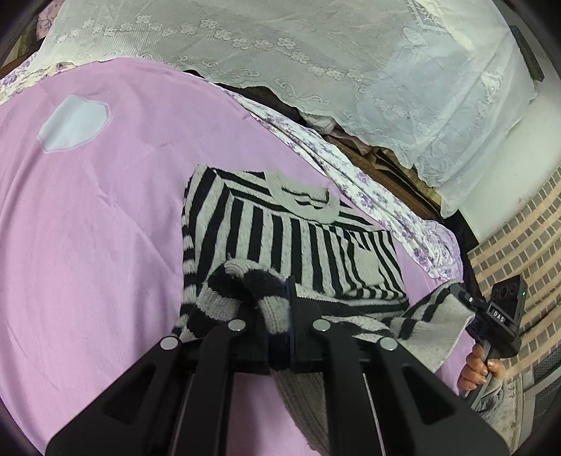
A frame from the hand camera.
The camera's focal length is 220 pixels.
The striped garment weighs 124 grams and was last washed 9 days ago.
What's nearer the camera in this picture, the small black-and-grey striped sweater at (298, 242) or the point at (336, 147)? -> The small black-and-grey striped sweater at (298, 242), by the look of it.
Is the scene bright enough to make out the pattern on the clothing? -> Yes, the light is soft and even, and the stripes show clearly.
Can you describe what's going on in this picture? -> A black-and-pale striped garment lies on a light purple cloth while a black gripper reaches in from the bottom and a hand holding a dark device, along with a striped sleeve, shows at the right.
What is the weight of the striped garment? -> The striped garment weighs 124 grams.
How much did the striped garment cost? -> I can't tell from the photo.
